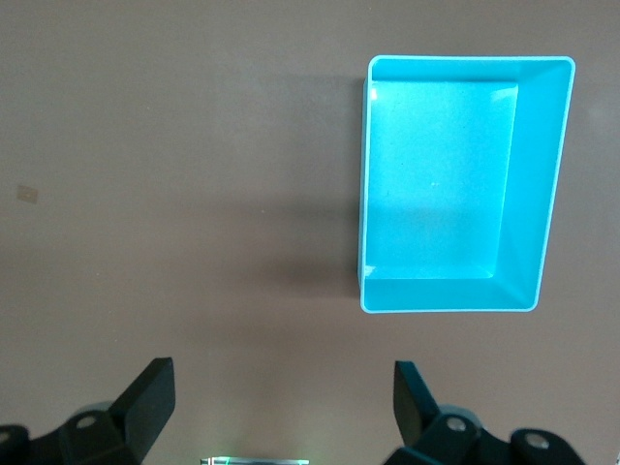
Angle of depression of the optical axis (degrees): 77
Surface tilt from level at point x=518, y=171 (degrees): 83
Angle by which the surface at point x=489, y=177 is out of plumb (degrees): 89
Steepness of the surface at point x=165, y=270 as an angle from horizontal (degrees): 0
